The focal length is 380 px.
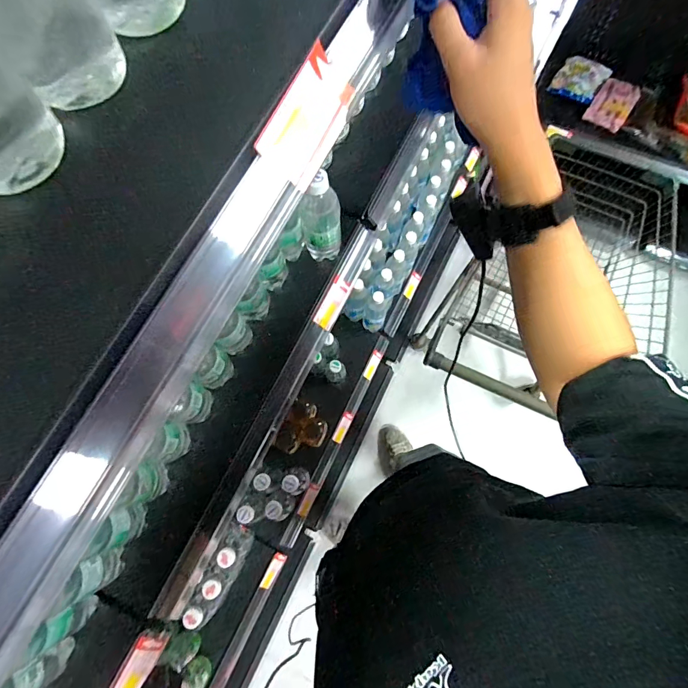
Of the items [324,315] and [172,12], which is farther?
[324,315]

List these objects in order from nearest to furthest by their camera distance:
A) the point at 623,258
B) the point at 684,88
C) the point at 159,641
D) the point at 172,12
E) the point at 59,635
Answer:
the point at 172,12
the point at 59,635
the point at 159,641
the point at 623,258
the point at 684,88

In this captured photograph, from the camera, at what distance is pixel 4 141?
0.770ft

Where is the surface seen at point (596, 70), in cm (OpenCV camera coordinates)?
(89.5, -97.0, 135.9)

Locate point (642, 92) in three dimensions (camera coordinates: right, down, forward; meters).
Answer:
(1.061, -0.894, 1.363)

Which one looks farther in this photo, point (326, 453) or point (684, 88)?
point (684, 88)

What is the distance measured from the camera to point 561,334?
373mm

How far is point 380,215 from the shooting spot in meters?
0.764

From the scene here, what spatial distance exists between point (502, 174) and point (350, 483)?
4.343 ft

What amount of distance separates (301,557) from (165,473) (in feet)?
3.226

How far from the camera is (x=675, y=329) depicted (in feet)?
5.649

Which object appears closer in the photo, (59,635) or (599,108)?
(59,635)

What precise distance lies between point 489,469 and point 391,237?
2.688ft

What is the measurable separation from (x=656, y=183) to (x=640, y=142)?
0.478 metres

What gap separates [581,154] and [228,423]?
1185 mm

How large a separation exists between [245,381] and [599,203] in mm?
1178

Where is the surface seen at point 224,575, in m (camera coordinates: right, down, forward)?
(-0.292, 0.566, 0.939)

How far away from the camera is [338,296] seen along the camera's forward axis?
26.21 inches

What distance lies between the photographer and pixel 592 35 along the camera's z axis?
1407mm

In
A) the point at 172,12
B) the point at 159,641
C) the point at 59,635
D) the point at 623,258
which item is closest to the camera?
the point at 172,12

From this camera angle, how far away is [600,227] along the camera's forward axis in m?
1.183

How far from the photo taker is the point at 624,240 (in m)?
1.154

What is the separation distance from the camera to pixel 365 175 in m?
0.742
